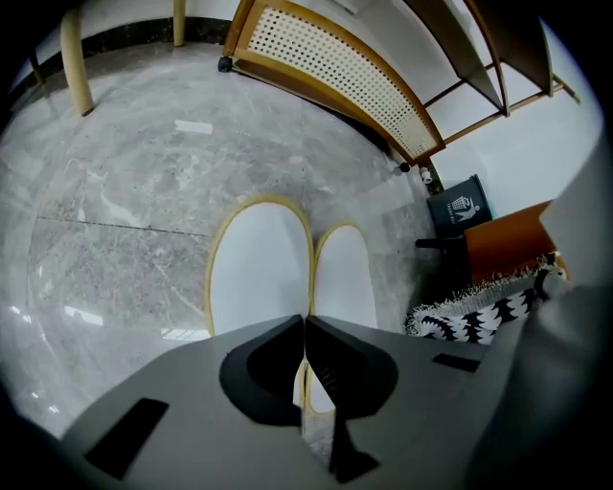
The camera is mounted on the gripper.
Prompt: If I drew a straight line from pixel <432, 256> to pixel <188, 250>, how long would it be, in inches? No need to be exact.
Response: 29 in

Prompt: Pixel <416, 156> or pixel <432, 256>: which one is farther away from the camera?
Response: Pixel <432, 256>

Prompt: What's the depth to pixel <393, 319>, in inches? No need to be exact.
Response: 10 in

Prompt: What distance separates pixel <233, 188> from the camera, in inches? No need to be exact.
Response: 6 in

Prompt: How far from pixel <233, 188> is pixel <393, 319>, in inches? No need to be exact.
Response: 14 in

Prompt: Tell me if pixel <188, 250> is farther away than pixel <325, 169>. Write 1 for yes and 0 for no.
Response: 0

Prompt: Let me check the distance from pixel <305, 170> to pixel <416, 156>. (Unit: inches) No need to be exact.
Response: 19 in

